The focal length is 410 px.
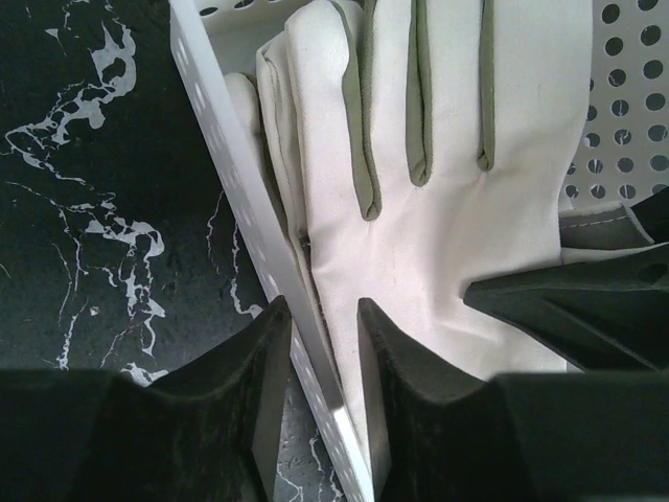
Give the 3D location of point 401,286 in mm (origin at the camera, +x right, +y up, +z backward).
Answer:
(37, -15, -199)

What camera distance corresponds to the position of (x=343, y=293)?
0.176m

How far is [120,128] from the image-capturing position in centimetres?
16.8

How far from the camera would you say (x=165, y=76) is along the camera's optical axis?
171 mm

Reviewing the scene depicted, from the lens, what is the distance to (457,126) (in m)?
0.174

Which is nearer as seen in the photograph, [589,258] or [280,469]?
[589,258]

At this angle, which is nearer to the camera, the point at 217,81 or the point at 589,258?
the point at 217,81

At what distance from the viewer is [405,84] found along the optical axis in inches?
6.50

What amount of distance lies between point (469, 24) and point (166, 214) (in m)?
0.148

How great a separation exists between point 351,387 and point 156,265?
0.103 meters

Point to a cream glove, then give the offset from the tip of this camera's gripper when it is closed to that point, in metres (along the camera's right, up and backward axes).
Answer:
[418, 230], offset (0.045, 0.030, -0.046)

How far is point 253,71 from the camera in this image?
0.179 m

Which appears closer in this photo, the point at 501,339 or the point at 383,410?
the point at 383,410

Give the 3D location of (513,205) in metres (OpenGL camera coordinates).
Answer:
(0.082, 0.022, -0.178)

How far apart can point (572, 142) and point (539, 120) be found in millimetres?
16

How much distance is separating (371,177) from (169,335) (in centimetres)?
11.5

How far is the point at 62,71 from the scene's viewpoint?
0.514 feet

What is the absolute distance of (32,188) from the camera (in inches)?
6.24
